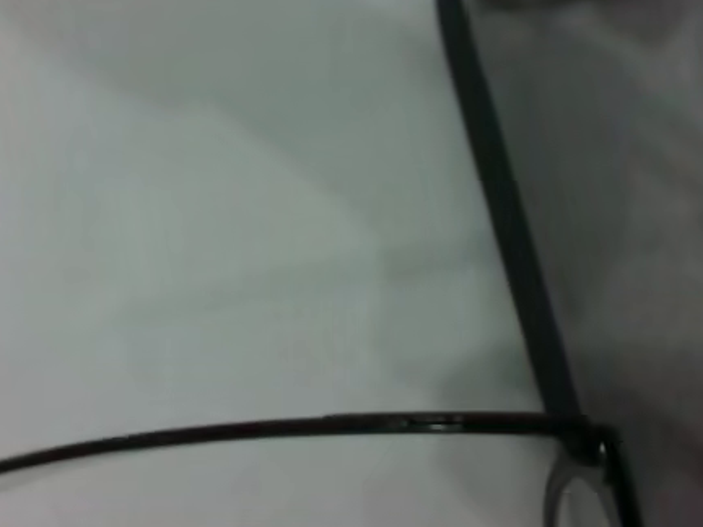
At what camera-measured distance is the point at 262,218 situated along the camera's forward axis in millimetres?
218

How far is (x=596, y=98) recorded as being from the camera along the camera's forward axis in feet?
0.767

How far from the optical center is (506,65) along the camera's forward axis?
0.759ft

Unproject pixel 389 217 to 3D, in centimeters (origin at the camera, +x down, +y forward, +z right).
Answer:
(-1.1, 22.3, 0.9)

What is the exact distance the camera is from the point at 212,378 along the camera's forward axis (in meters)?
0.208

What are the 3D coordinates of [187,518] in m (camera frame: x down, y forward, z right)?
(0.052, 0.200, -0.033)

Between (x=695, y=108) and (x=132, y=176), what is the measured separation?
133 mm

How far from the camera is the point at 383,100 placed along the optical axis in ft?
0.758

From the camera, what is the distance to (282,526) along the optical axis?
20.2 cm

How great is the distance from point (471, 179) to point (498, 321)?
1.33 inches

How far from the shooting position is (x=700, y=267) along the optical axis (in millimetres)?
228

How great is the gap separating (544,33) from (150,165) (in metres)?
0.098

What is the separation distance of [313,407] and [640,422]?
7.0 centimetres

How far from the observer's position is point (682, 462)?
0.215 meters

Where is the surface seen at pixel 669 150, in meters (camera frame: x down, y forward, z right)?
(-0.026, 0.234, 0.074)

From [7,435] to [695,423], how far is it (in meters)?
0.145

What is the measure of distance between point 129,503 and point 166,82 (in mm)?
93

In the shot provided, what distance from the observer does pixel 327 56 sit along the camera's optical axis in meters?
0.232
